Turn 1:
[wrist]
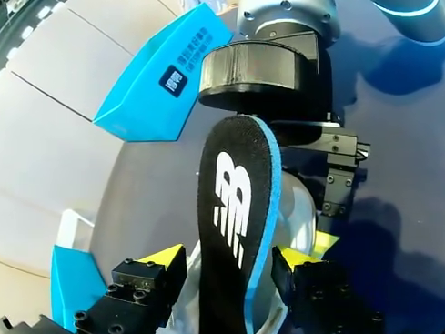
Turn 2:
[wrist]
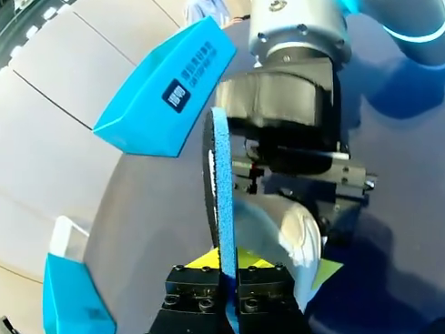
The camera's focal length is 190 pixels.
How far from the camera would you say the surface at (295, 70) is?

roughly 11.0 cm

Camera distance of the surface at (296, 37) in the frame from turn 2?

roughly 11.4 cm

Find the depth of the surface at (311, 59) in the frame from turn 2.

roughly 10.9 cm

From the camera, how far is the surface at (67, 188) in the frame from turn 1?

roughly 117.1 cm

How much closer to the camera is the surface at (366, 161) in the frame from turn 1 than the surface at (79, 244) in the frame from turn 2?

104.4 cm

